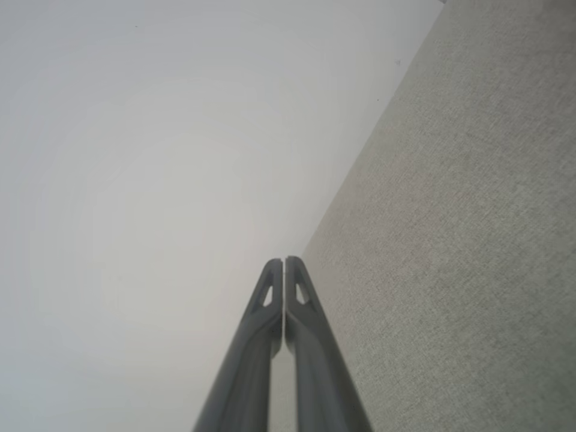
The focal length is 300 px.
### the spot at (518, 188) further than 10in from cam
No

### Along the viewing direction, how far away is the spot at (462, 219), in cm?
Around 21.2cm

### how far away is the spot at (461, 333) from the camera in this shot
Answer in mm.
Around 184mm

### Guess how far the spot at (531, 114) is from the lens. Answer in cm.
Around 19.1cm

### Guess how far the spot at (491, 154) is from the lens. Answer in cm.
Around 20.9cm

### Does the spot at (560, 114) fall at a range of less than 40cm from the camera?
Yes

